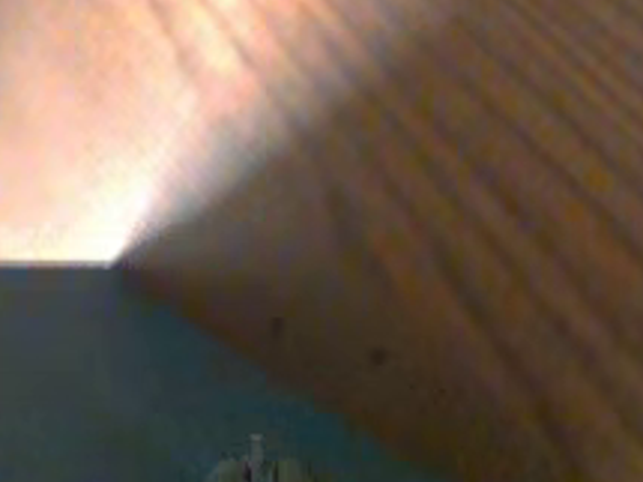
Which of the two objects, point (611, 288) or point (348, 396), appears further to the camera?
point (348, 396)

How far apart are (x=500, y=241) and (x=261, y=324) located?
8.8 cm

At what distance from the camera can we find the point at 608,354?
276 mm

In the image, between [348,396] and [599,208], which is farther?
[348,396]

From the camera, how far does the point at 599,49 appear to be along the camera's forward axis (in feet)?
0.911

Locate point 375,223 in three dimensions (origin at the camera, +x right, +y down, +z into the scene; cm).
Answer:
(1.7, -0.6, 31.1)

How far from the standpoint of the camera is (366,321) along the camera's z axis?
0.312 meters

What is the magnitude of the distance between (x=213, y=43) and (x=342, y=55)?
0.172 feet

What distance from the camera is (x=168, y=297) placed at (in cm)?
35.0

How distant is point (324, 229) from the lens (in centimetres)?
31.9

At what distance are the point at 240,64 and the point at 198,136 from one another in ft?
0.098

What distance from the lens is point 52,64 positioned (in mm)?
380

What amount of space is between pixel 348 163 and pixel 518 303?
0.071 m

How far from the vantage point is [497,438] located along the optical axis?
0.955 feet

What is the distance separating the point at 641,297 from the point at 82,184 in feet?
0.684

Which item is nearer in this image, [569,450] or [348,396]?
[569,450]

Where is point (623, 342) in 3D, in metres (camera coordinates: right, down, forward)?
(0.082, 0.027, 0.274)

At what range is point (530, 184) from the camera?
287mm

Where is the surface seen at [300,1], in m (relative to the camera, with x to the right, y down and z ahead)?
(-0.007, -0.081, 0.325)

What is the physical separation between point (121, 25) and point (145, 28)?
12 millimetres

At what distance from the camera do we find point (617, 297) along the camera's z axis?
0.275 m
